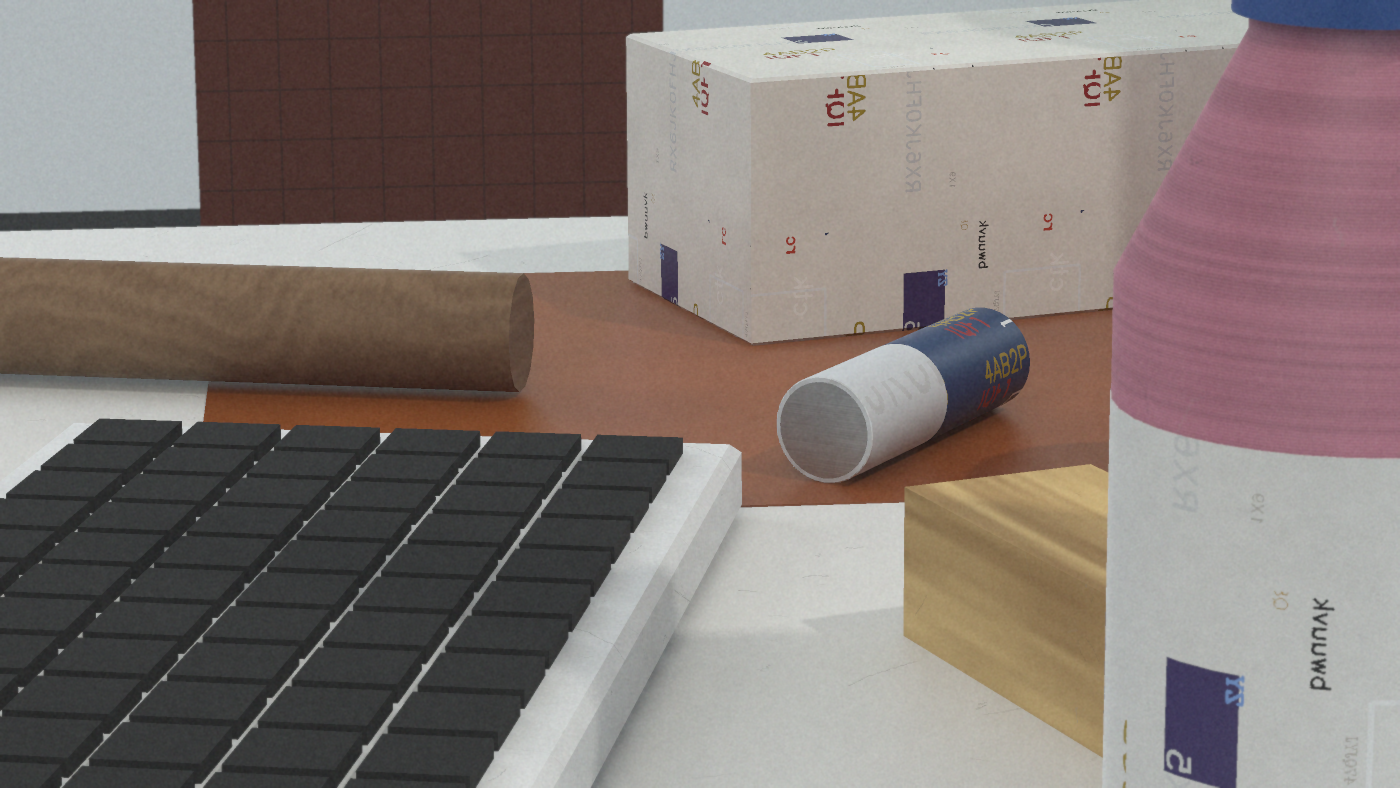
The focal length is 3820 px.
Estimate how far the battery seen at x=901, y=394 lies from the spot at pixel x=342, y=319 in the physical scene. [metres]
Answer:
About 0.128 m.
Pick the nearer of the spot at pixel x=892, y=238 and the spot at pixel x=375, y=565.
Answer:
The spot at pixel x=375, y=565.
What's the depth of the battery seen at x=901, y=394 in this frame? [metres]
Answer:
About 0.737 m.
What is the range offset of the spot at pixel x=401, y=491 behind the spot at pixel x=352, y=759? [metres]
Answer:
About 0.131 m.
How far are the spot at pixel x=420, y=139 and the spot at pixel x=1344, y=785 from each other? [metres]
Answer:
About 1.957 m.
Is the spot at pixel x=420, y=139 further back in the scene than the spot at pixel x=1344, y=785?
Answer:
Yes.
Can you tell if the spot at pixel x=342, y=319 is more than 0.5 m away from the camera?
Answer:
Yes.
